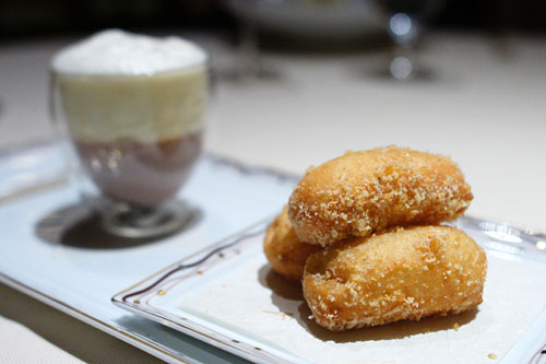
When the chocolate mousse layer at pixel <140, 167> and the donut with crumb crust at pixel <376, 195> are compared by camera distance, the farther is the chocolate mousse layer.
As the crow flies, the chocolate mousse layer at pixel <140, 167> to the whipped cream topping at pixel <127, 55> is 5.3 centimeters.
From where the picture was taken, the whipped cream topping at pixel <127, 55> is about 41.6 centimeters away.
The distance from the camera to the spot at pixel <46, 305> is 36.2 centimeters.
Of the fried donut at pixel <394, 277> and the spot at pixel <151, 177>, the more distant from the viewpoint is the spot at pixel <151, 177>.
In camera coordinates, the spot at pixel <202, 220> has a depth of 45.2 centimeters.
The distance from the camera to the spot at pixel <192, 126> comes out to 44.1 centimeters.
